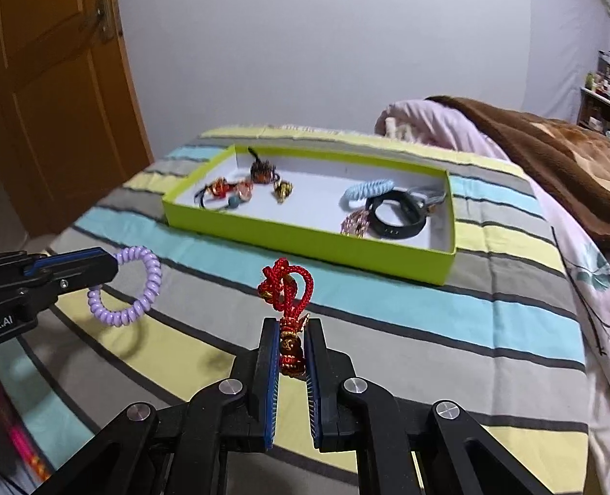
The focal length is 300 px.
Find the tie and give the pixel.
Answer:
[130,310]

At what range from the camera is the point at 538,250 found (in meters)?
0.238

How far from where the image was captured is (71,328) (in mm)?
196

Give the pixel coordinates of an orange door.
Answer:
(47, 73)

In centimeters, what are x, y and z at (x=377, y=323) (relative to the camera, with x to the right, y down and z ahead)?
(5.1, 5.3, 20.0)

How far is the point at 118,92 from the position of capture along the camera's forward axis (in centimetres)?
80.8

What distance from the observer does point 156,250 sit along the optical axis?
0.897 feet

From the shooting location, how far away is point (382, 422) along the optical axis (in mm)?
59

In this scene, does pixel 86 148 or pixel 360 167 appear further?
pixel 86 148

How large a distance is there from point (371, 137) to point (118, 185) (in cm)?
108.2

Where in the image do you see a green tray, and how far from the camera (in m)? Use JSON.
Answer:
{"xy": [301, 242], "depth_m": 0.243}

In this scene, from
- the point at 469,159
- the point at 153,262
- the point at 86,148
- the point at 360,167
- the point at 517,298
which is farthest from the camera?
the point at 86,148

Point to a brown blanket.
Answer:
[583, 156]

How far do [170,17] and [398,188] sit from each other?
51.28 inches

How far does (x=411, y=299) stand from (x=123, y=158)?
3.853ft

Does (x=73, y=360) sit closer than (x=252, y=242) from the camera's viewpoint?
Yes

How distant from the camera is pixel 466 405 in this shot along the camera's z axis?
5.75 inches

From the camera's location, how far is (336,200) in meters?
0.317

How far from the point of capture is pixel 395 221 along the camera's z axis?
0.286m

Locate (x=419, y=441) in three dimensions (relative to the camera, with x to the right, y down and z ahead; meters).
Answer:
(0.029, 0.048, 0.059)

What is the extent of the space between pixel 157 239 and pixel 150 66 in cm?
125.4

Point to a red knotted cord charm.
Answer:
[289,296]
